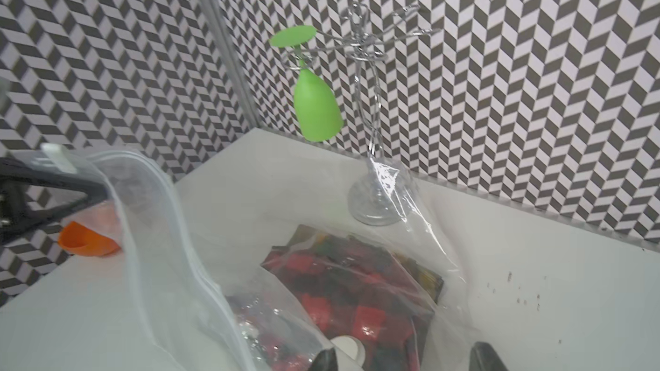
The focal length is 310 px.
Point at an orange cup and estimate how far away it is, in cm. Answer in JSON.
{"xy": [82, 242], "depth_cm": 61.0}
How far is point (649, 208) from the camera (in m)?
0.513
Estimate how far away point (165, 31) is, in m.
0.733
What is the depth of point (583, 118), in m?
0.491
